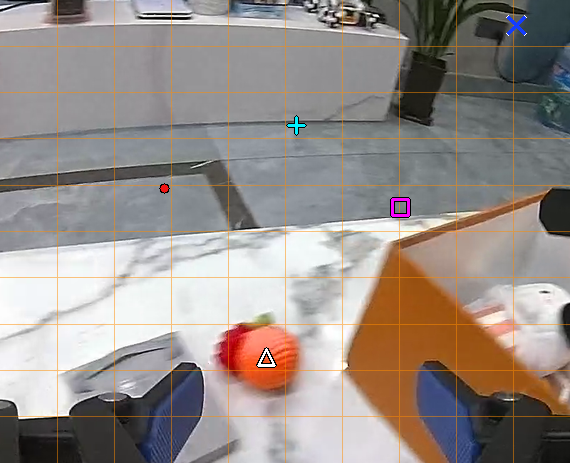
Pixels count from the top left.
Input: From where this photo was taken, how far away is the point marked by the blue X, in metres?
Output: 2.01 metres from the camera.
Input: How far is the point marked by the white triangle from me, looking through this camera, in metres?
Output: Depth: 0.33 metres.
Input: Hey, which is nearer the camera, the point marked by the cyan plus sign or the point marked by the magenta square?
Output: Pretty sure it's the point marked by the magenta square.
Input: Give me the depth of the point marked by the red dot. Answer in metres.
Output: 1.22 metres from the camera.
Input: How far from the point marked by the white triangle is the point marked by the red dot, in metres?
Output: Roughly 0.95 metres in a straight line.
